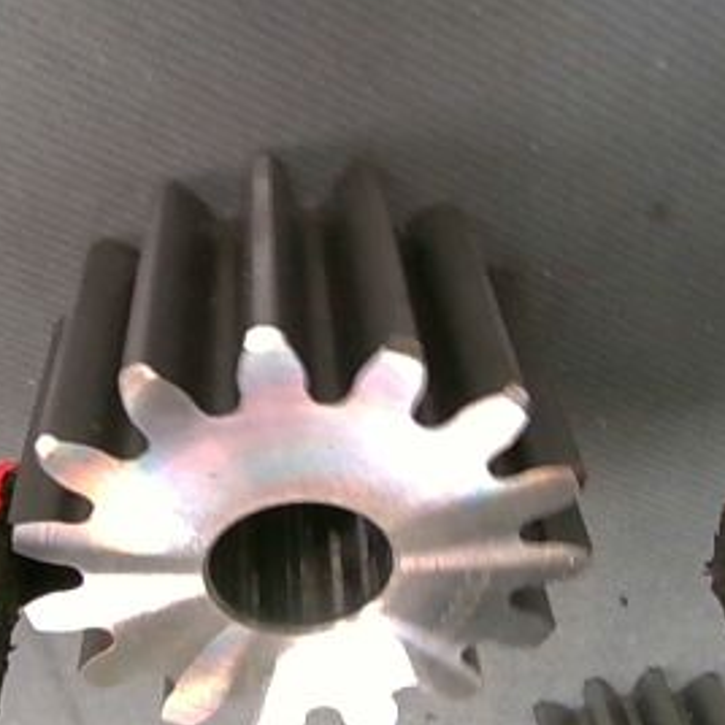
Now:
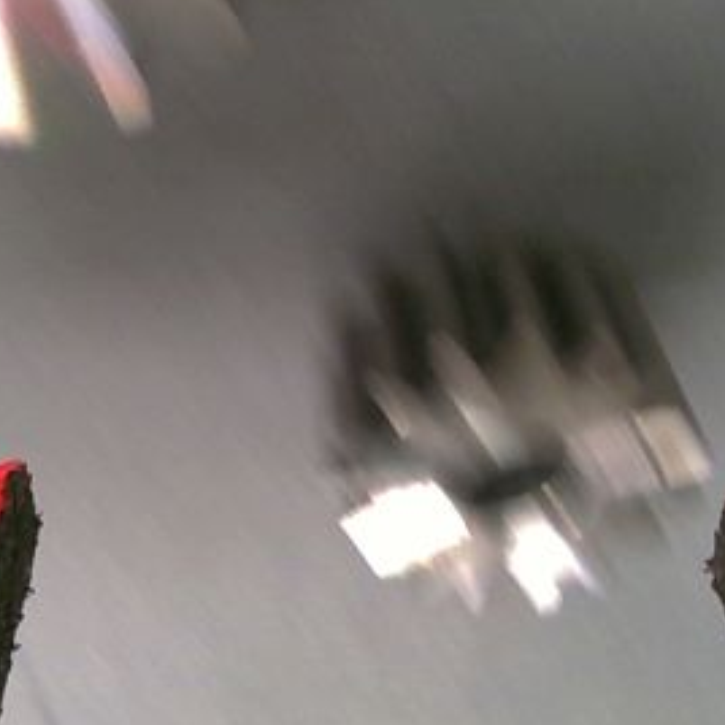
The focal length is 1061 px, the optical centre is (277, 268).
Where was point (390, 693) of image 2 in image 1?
out of view
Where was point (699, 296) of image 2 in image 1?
out of view
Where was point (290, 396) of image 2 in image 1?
out of view
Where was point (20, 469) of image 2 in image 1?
on the gripper
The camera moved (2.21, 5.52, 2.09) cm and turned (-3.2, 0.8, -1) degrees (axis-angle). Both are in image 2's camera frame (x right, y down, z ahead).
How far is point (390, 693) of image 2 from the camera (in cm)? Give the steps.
Match in image 1: out of view, so can't triangulate
Depth ≈ 19.7 cm
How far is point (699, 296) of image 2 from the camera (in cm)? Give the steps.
Match in image 1: out of view, so can't triangulate
Depth ≈ 14.0 cm
